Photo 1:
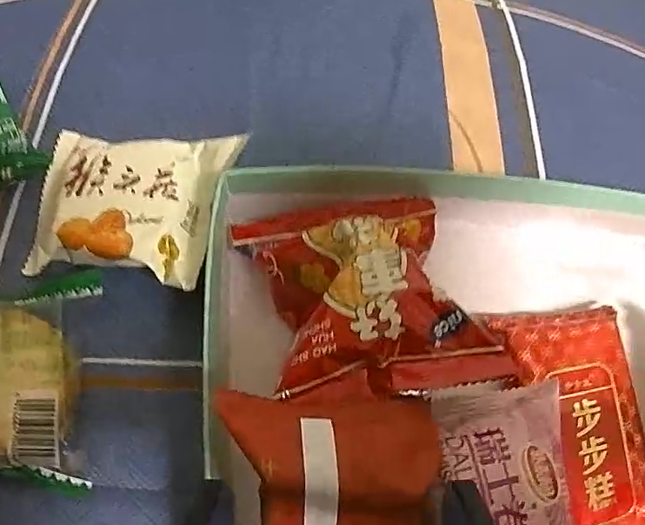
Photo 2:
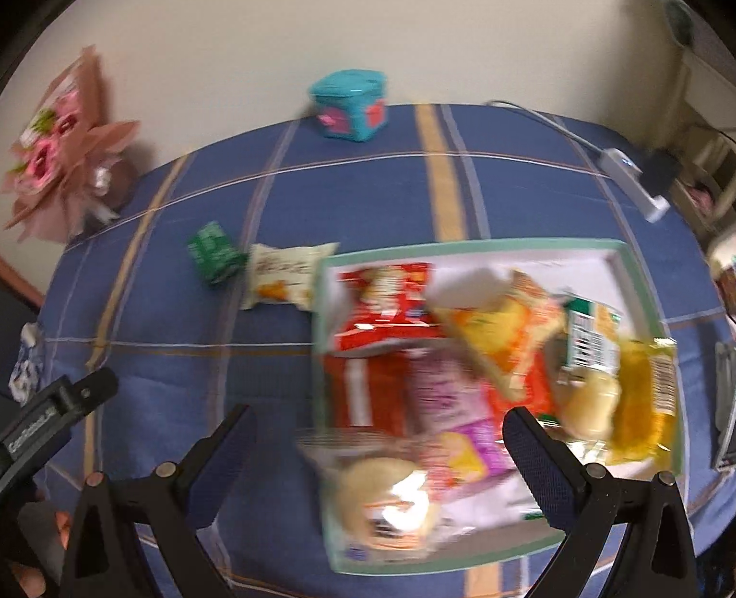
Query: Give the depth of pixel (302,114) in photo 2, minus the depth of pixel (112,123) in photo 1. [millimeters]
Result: 188 mm
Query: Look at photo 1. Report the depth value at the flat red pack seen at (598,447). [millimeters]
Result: 167 mm
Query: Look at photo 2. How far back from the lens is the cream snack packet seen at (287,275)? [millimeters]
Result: 241 mm
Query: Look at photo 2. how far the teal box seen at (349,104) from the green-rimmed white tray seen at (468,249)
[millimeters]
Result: 231 mm
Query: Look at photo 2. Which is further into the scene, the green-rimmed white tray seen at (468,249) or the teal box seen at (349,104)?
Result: The teal box
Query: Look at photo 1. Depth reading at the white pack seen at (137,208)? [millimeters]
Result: 183 mm
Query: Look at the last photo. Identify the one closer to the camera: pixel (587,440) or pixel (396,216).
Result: Pixel (587,440)
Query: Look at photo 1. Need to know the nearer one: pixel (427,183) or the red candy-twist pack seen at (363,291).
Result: The red candy-twist pack seen at (363,291)
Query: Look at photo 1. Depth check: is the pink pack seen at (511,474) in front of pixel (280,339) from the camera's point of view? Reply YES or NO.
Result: YES
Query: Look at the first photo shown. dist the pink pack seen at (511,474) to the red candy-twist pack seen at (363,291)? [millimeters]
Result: 68 mm
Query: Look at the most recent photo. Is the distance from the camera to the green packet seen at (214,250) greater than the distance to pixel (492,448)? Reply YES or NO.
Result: YES
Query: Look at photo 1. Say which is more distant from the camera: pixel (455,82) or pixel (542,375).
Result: Pixel (455,82)
